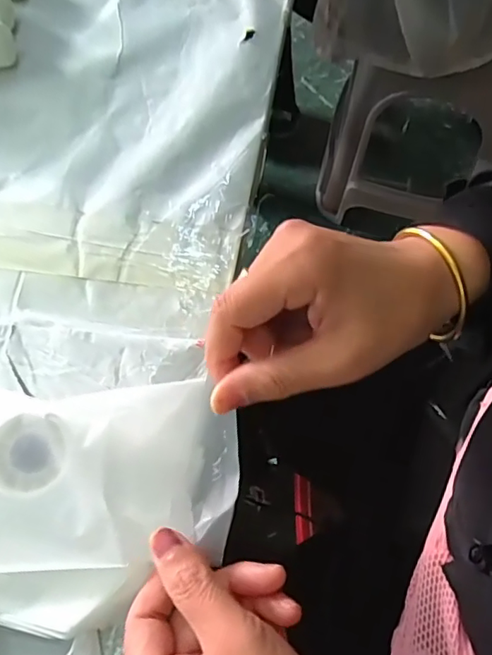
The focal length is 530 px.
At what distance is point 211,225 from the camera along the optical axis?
0.372m

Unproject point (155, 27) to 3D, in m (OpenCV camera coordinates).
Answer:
(-0.070, -0.236, 0.433)

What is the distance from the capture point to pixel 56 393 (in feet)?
1.099

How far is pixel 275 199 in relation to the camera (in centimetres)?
116.6

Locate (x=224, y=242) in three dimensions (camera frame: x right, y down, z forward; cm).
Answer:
(-1.4, -5.8, 37.0)

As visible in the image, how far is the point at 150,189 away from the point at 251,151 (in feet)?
0.256

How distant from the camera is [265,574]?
267 millimetres

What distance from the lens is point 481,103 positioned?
87.3cm

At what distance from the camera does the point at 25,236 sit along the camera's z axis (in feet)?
1.228

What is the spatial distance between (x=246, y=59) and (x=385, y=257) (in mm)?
244

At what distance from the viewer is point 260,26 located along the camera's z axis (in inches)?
16.56

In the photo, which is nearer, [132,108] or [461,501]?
[461,501]

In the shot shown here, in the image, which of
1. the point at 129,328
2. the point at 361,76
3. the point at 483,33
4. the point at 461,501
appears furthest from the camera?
the point at 361,76

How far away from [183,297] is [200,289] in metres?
0.013

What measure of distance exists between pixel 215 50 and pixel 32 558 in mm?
371

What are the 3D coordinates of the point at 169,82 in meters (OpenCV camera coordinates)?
(-0.057, -0.186, 0.414)

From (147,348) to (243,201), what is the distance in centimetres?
12.6

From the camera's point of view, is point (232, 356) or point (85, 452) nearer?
point (232, 356)

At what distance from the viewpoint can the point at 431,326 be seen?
266 millimetres

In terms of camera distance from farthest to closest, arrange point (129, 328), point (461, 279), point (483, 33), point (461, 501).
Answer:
point (483, 33), point (129, 328), point (461, 501), point (461, 279)

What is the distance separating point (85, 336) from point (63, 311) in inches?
0.96

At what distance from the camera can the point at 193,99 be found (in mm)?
403

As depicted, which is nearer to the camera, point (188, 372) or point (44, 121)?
point (188, 372)
